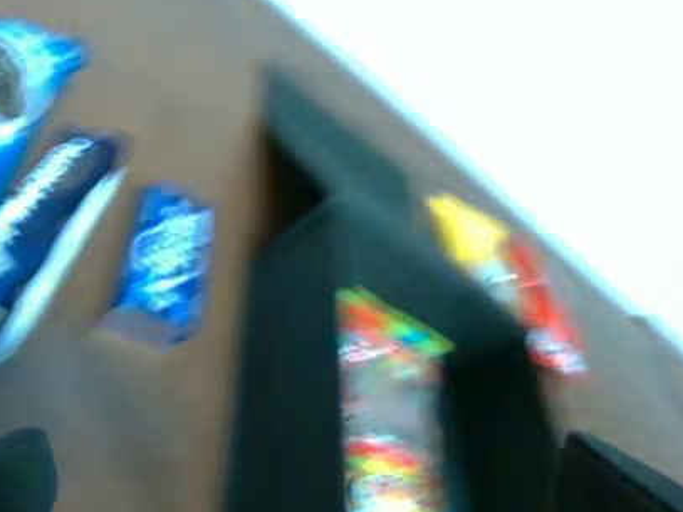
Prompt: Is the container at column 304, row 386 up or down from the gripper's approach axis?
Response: For pointing at the container at column 304, row 386, the required vertical shift in the tool frame is down.

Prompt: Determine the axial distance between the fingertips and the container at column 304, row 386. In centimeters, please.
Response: The approach depth from the fingertips to the container at column 304, row 386 is about 11.9 centimeters.

